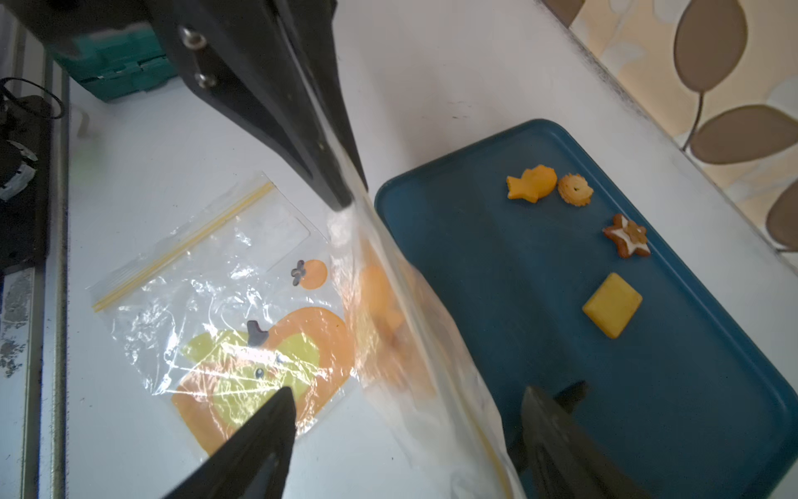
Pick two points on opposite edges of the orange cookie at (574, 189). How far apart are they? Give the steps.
Real size: about 3.9 cm
Opposite edges: (564, 176), (586, 204)
Size in the image = sqrt((586 - 564)^2 + (204 - 176)^2) = 36 px
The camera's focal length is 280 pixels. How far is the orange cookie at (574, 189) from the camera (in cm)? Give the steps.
Depth = focal length * real size / size in the image = 280 * 3.9 / 36 = 30.3 cm
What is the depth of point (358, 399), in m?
0.235
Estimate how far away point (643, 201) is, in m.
0.341
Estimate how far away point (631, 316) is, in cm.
26.9
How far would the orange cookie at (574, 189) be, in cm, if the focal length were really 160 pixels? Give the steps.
Depth = focal length * real size / size in the image = 160 * 3.9 / 36 = 17.3 cm
